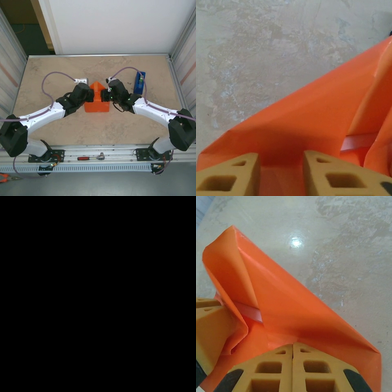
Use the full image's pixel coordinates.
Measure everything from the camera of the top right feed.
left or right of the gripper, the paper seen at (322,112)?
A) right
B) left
A
